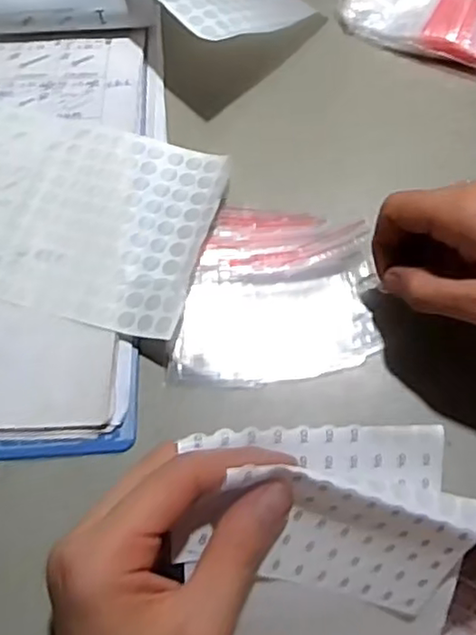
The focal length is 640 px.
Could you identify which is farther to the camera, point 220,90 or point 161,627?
point 220,90

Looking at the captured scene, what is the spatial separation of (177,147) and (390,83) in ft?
0.51

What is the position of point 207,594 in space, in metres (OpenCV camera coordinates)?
(-0.010, 0.101, 0.255)

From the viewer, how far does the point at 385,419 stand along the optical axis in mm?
342

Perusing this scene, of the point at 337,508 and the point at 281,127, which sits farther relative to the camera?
the point at 281,127

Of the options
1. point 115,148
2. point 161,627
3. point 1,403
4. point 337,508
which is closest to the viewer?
point 161,627

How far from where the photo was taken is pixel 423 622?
0.33 meters

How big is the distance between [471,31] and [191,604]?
1.259 ft

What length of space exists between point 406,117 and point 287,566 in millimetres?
284

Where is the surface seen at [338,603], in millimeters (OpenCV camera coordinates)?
(48, 131, 313)

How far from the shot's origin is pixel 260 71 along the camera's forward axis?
429 mm

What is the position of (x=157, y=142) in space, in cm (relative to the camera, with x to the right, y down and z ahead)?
(-5.0, -11.1, 39.5)

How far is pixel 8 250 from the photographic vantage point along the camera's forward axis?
0.37 metres

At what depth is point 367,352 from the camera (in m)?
0.34

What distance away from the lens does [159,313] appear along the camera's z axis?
0.34 metres

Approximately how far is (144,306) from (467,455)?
0.19m

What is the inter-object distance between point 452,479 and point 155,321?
174 millimetres

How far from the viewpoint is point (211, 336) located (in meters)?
0.35

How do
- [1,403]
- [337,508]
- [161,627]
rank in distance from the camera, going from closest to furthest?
[161,627] < [337,508] < [1,403]

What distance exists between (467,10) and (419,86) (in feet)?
0.21

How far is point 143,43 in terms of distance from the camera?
1.398ft

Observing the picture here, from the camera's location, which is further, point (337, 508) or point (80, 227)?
point (80, 227)

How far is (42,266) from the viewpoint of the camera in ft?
1.20
